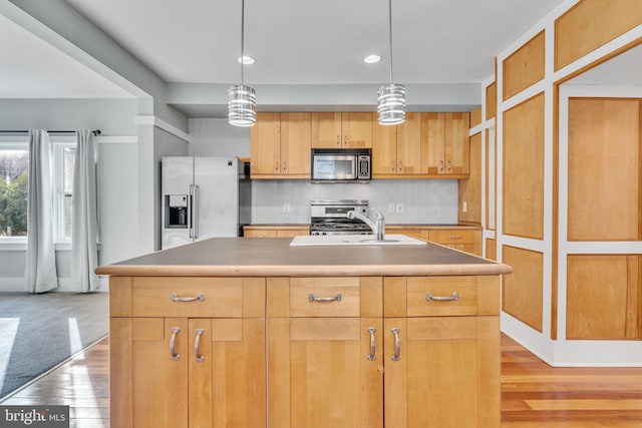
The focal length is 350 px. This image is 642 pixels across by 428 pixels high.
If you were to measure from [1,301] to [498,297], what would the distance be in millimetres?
5298

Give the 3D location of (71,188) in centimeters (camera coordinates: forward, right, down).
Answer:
(481, -340, -34)

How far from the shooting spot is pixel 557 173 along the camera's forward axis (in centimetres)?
250

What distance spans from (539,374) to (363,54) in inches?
116

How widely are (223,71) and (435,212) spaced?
314cm

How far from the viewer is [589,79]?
2.41 m

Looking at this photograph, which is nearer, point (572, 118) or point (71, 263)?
point (572, 118)

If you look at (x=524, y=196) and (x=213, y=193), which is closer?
(x=524, y=196)

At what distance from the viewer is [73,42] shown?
2537mm

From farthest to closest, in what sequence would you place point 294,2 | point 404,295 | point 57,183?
point 57,183 → point 294,2 → point 404,295

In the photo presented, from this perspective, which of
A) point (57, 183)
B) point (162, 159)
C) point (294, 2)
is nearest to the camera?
point (294, 2)

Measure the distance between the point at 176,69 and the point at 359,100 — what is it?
2.00 m

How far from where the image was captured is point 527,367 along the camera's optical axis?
97.8 inches

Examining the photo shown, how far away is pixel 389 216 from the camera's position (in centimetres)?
473

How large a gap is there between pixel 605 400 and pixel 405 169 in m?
2.88

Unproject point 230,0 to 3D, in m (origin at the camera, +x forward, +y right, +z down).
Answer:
(2.45, -0.63, -1.49)

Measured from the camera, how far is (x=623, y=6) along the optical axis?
195 cm

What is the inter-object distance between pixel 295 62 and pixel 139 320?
9.45ft

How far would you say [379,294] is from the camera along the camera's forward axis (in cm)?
135

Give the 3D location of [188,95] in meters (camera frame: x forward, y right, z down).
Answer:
(4.05, -1.53, -1.36)

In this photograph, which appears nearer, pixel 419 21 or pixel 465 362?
pixel 465 362

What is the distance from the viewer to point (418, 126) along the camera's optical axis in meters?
4.34

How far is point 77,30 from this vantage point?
2.58 m
